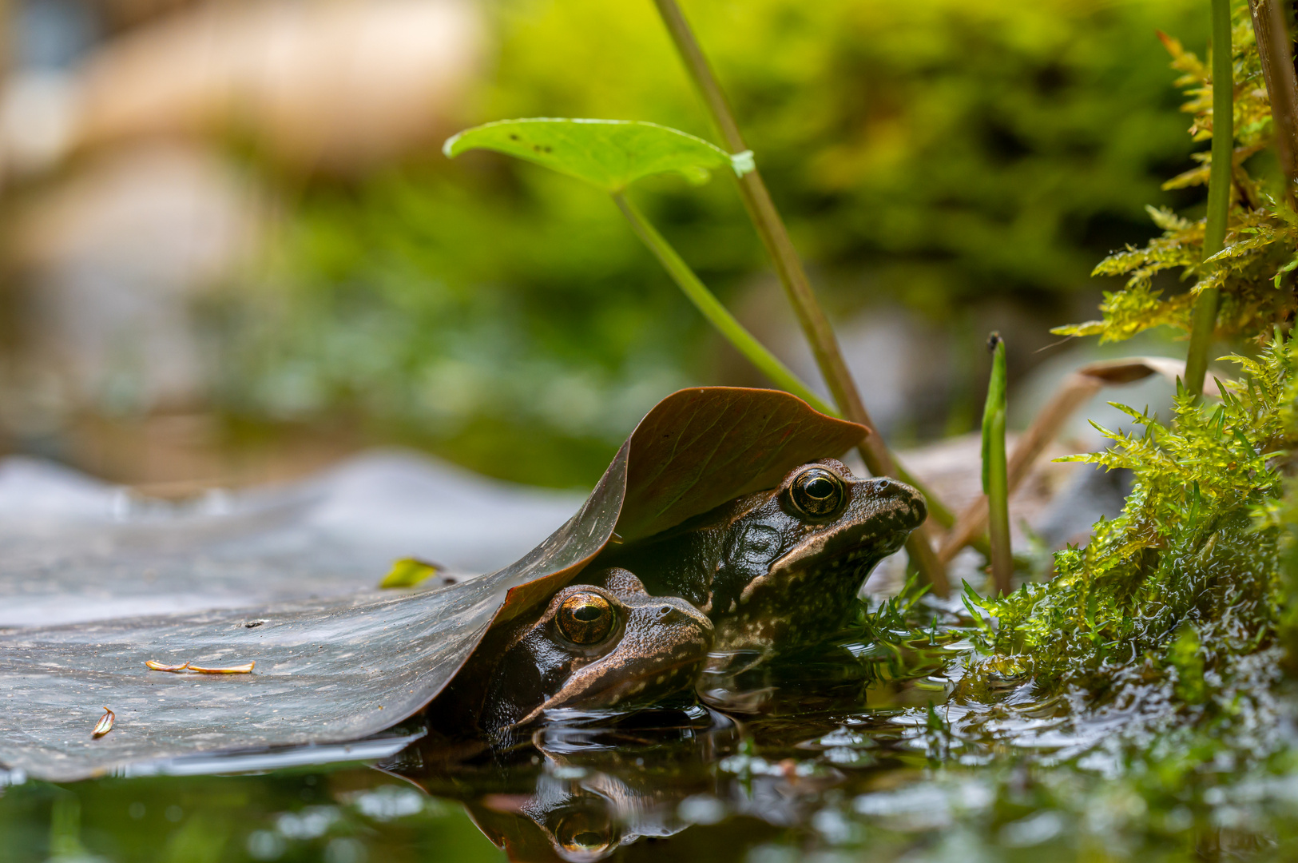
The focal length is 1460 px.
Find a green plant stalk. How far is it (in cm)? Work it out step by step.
Pixel: (996, 470)
Endpoints: (993, 332), (1003, 594)
Size in pixels = sqrt((1003 - 993)^2 + (594 - 332)^2) = 262 px
True size ≈ 3.3 cm
Depth = focal length * true size / size in pixels = 1460 * 3.3 / 262 = 18.4 cm
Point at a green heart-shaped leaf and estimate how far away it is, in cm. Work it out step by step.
Pixel: (600, 148)
Endpoints: (446, 141), (751, 164)
Size in pixels = sqrt((751 - 446)^2 + (164 - 141)^2) = 306 px
True size ≈ 3.7 cm
Depth = focal length * true size / size in pixels = 1460 * 3.7 / 306 = 17.7 cm
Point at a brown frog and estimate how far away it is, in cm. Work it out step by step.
Pixel: (779, 554)
Endpoints: (652, 594), (924, 511)
Size in pixels = sqrt((924 - 652)^2 + (594 - 511)^2) = 284 px
True size ≈ 3.3 cm
Depth = focal length * true size / size in pixels = 1460 * 3.3 / 284 = 17.0 cm
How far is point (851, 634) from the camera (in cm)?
18.2
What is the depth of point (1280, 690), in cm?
13.5
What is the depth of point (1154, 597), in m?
0.156
